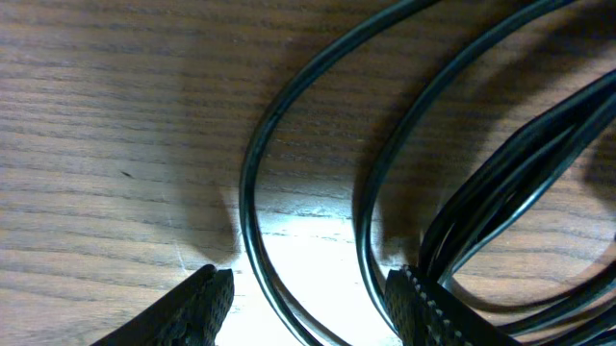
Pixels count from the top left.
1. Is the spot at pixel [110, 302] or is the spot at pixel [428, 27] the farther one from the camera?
the spot at pixel [110, 302]
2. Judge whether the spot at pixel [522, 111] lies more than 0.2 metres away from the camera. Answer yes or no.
no
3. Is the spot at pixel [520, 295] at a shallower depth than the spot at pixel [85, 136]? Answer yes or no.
no
